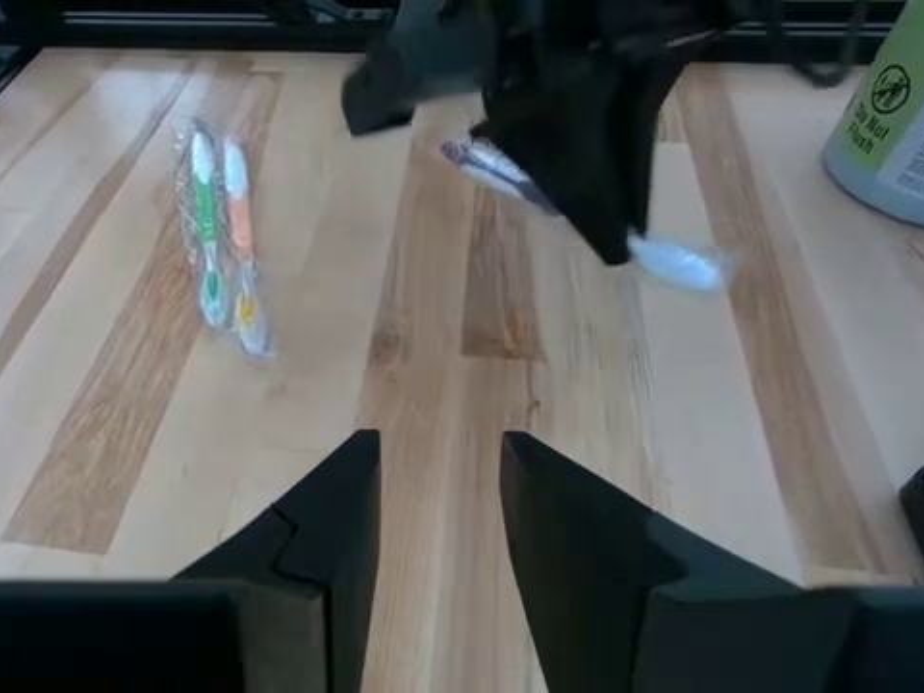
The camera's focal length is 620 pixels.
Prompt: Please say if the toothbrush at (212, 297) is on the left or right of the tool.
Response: Left

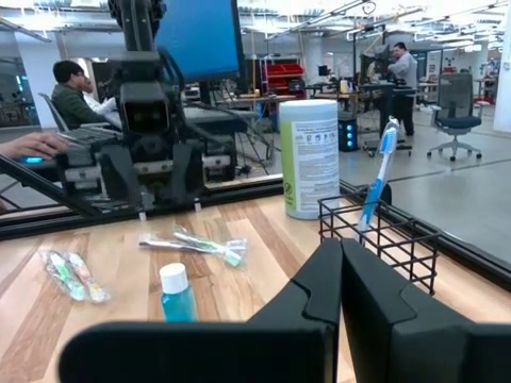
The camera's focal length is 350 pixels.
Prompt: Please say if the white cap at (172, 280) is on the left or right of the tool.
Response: Left

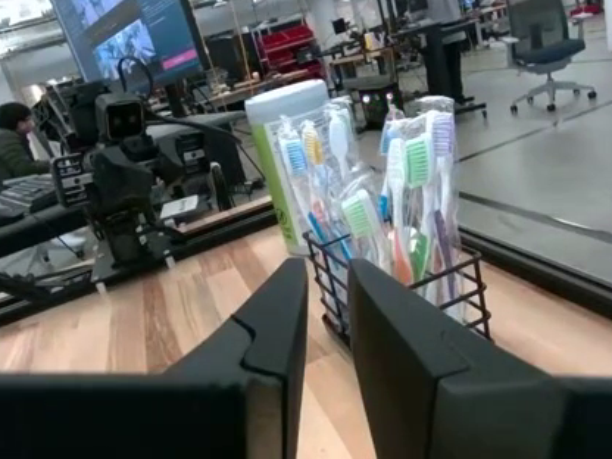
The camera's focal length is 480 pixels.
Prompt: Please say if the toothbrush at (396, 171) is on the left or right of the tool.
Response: Right

